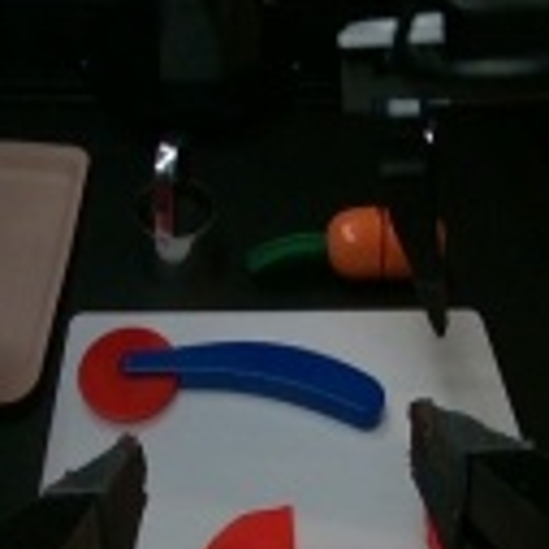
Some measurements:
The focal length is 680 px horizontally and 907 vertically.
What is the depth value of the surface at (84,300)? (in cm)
Roughly 45.6 centimetres from the viewpoint.
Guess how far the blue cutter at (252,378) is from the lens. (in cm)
40.0 centimetres or so.
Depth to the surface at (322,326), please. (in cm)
Depth: 44.9 centimetres.
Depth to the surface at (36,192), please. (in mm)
Close to 523 millimetres.
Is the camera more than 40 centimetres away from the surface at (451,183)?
yep
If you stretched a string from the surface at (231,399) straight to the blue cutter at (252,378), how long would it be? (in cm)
About 1.7 centimetres, straight-line.
